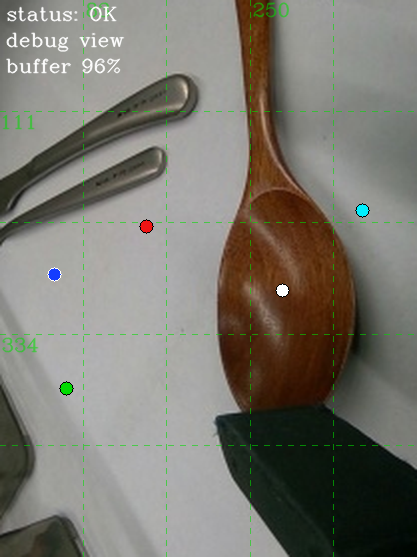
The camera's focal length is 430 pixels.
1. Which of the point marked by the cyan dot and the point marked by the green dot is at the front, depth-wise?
the point marked by the cyan dot
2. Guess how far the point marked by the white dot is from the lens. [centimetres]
~11.9 cm
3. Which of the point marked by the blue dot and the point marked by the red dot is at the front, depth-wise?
the point marked by the red dot
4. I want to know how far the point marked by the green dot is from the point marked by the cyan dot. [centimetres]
~14.6 cm
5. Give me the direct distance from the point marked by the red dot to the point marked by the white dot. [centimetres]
~7.6 cm
